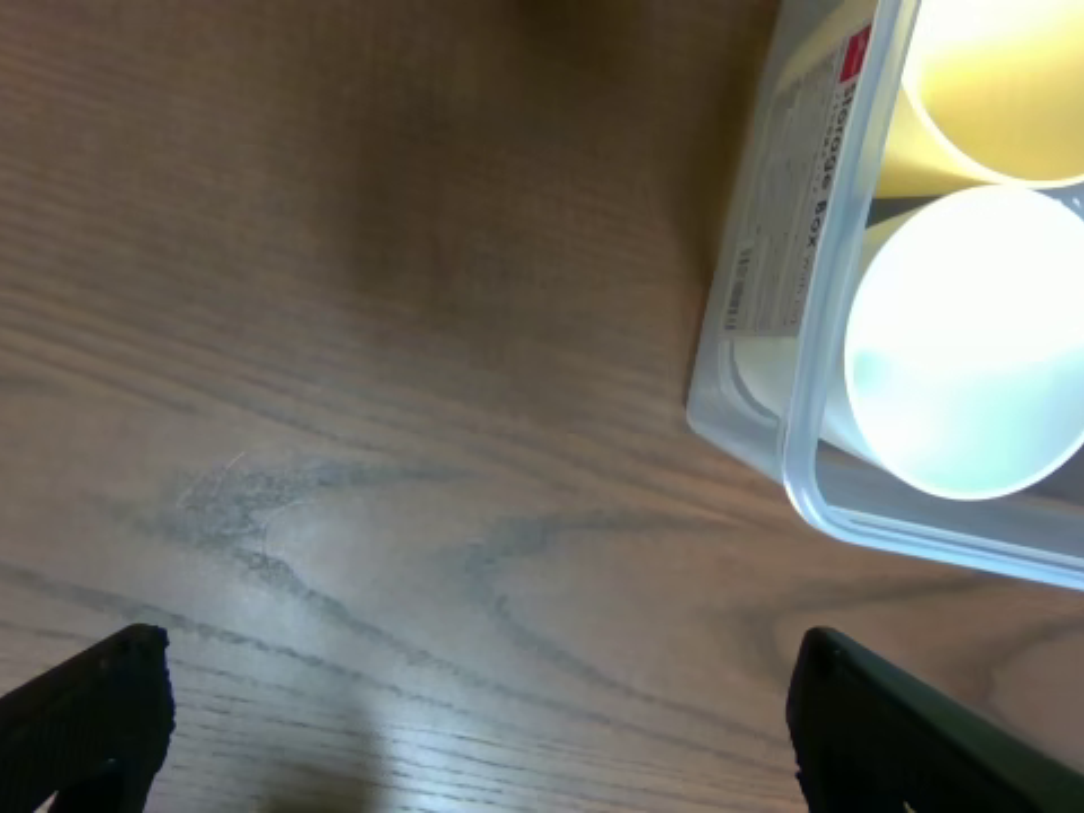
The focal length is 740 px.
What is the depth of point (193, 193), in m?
0.241
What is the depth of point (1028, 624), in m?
0.294
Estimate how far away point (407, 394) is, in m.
0.257
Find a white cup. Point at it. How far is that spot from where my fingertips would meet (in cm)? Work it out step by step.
Where the fingertips would meet: pixel (464, 675), depth ≈ 9.5 cm
White cup: pixel (983, 339), depth ≈ 18.9 cm
Forward = object depth - fingertip depth = 18.9 - 9.5 = 9.4 cm
Right of the fingertips ≈ 13.3 cm
Down from the fingertips ≈ -5.3 cm
Total distance = √(forward² + right² + down²) = √(9.4² + 13.3² + (-5.3)²) = 17.1 cm
